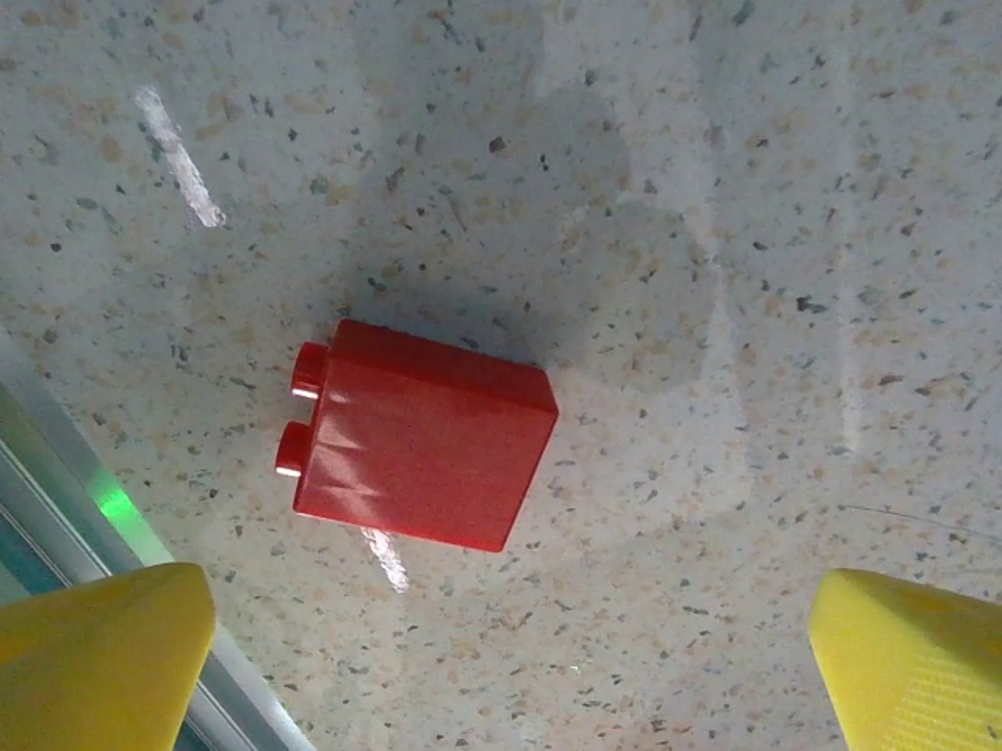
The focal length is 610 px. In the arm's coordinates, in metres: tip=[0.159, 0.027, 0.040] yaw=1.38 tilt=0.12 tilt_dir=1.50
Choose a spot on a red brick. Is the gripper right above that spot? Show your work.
Red brick: at (425, 437)
Spot straight below the gripper: (498, 526)
Error right in the image ≈ -0.012 m
Error up in the image ≈ 0.019 m
Image right, in the arm's axes = (cos(yaw), sin(yaw)) = (cos(1.38), sin(1.38)) = (0.190, 0.982)
Image up, in the arm's axes = (-sin(yaw), cos(yaw)) = (-0.982, 0.190)
Move = error right × image right + error up × image up = -0.012 × (0.190, 0.982) + 0.019 × (-0.982, 0.190) = (-0.021, -0.008) m
New position = tip + move = (0.159, 0.027) + (-0.021, -0.008) = (0.138, 0.019) m
Length of the move = √((-0.021)² + (-0.008)²) = 0.022 m
Lined up (within 0.02 m)? 0.022 ≥ 0.02, so no
